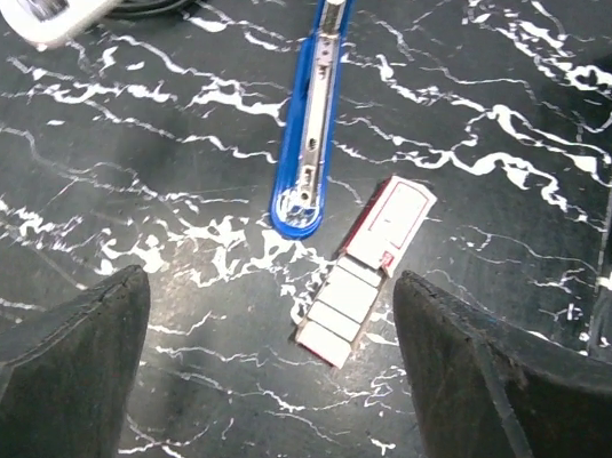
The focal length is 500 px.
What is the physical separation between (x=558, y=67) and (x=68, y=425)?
0.446 metres

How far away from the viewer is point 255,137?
1.166ft

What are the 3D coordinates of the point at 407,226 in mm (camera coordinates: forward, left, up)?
(338, -68, 2)

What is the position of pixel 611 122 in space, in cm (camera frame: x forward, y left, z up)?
(41.4, -25.0, 8.7)

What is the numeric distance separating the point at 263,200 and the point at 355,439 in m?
0.170

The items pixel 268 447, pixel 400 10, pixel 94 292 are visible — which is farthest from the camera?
pixel 400 10

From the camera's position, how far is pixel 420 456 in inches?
13.12

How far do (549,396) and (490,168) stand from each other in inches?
13.52

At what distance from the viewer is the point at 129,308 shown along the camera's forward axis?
0.127 m

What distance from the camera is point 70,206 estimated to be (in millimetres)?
322

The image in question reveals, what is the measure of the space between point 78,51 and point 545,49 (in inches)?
14.60

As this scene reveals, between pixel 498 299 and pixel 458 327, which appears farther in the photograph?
pixel 498 299

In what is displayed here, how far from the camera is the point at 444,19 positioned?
1.328 ft

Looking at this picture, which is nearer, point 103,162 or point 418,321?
point 418,321

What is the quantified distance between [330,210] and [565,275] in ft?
0.604

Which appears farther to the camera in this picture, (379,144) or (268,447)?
(379,144)

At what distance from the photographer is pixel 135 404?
1.005 feet

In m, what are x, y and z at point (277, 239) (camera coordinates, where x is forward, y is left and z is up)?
(0.344, 0.020, -0.007)

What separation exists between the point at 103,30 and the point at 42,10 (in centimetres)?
19.9

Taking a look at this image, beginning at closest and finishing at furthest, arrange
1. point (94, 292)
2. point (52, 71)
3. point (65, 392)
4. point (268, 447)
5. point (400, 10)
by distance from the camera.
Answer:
point (65, 392) < point (94, 292) < point (268, 447) < point (52, 71) < point (400, 10)

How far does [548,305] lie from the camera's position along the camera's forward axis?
14.65 inches

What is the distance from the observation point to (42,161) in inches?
12.76

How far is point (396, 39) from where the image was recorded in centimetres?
39.3
